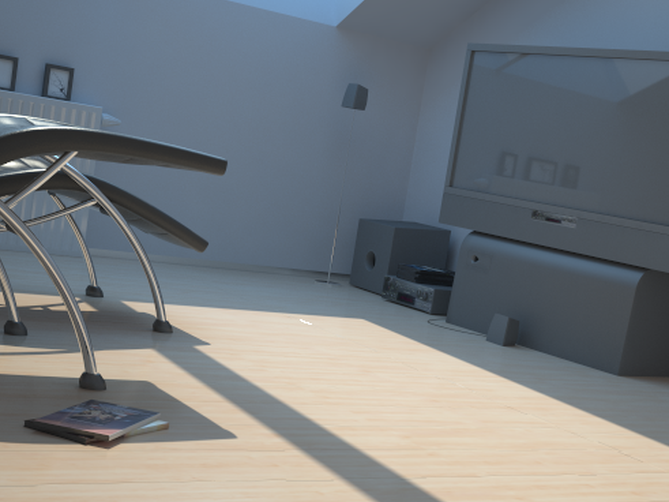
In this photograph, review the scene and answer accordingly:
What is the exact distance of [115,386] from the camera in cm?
355

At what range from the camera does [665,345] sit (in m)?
5.41

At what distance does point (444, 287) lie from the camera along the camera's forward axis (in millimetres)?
6633

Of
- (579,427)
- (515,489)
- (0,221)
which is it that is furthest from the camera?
(579,427)

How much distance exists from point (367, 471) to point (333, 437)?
33 cm

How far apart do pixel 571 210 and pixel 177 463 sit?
3.24 metres

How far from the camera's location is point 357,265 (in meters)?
7.25

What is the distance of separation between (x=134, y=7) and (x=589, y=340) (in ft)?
10.1

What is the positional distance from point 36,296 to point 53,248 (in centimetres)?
155

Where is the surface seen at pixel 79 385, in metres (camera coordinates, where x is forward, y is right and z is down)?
(3.48, -0.71, 0.38)

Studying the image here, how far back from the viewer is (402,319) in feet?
19.9

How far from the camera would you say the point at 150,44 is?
677 cm

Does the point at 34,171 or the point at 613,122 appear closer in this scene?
the point at 34,171

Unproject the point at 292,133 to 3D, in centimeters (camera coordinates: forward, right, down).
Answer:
(726, -24, -69)

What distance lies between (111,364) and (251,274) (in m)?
3.23

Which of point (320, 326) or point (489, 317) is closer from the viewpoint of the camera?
point (320, 326)

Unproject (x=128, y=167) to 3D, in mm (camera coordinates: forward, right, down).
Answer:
(6805, -1111, -452)

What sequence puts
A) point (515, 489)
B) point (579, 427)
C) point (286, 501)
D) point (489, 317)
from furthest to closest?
point (489, 317), point (579, 427), point (515, 489), point (286, 501)

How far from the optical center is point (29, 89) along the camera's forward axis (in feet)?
21.3

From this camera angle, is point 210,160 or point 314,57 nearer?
point 210,160

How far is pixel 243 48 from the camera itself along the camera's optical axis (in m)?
7.03

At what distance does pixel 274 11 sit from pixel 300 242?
4.44 feet

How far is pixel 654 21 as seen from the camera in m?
5.94
